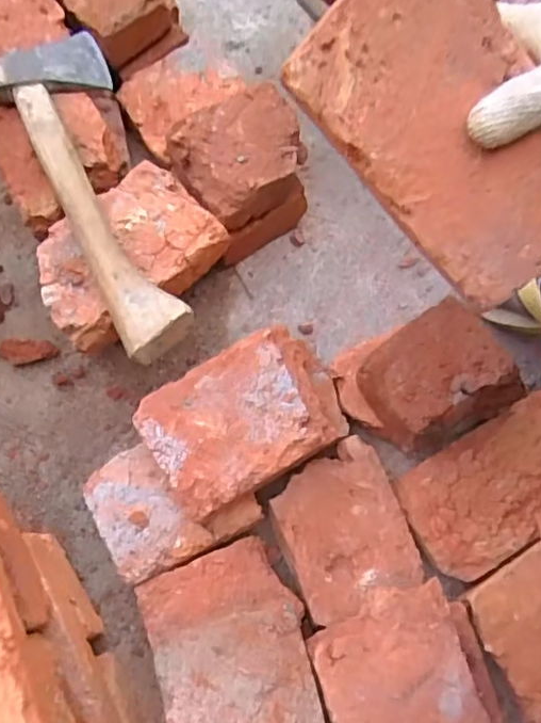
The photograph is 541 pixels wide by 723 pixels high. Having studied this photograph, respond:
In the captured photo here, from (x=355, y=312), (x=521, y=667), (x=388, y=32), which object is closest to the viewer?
(x=388, y=32)

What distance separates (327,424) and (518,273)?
0.192m

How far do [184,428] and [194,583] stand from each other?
0.129 meters

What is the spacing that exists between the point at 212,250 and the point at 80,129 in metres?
0.164

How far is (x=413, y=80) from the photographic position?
367mm

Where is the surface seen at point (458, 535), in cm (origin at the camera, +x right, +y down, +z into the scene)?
(15.3, 14.3, 52.5)

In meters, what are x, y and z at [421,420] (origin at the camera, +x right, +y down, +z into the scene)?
(0.118, 0.048, 0.513)

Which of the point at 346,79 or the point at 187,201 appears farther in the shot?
the point at 187,201

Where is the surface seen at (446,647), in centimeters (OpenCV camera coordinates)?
(12.4, 20.2, 44.6)

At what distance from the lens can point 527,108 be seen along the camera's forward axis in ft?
1.172

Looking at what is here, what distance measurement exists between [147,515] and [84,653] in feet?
0.377

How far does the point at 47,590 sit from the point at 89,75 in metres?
0.449

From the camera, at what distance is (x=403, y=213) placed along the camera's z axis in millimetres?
393

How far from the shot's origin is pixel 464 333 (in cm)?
53.8

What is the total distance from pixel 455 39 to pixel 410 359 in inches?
9.34

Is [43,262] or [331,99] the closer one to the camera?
[331,99]

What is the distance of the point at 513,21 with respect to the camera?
1.258 feet

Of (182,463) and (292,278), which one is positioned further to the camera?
(292,278)

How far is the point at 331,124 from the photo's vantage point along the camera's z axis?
0.370 m

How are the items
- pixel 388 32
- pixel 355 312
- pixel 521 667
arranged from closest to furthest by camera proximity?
1. pixel 388 32
2. pixel 521 667
3. pixel 355 312

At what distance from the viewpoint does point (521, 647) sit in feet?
1.614

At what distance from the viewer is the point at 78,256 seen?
552 millimetres

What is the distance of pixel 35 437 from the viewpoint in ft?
1.946
